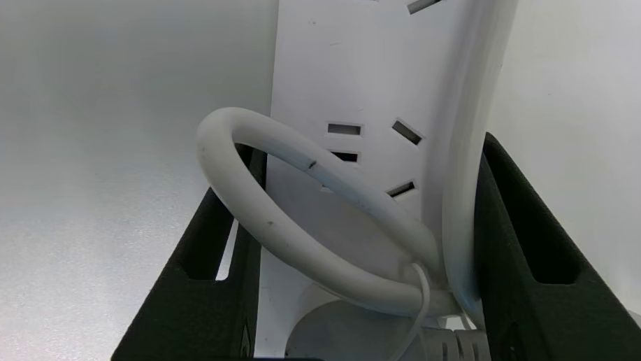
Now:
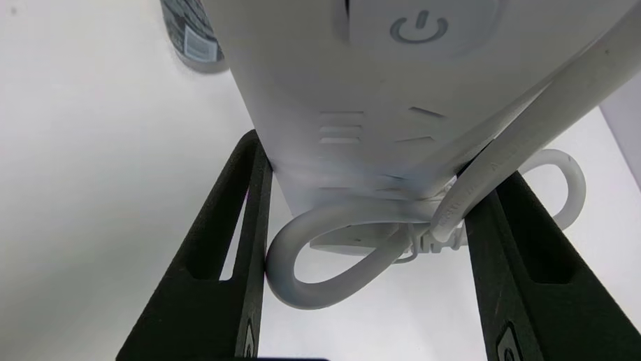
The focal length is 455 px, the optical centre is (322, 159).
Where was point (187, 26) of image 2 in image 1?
out of view
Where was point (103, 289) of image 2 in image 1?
out of view
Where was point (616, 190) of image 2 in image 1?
out of view
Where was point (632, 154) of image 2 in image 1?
out of view
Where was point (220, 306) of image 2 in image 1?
on the gripper
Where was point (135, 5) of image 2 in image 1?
out of view
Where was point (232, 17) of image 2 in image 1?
moved
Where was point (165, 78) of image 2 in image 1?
out of view
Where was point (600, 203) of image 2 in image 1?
out of view
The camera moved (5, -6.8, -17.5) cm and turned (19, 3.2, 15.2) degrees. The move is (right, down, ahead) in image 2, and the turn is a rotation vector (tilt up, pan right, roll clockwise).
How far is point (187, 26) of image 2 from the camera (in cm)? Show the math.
Match in image 1: out of view, so can't triangulate
Depth by eye ~ 26.1 cm
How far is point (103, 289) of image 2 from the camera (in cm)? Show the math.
Match in image 1: out of view, so can't triangulate
Depth by eye ~ 29.2 cm
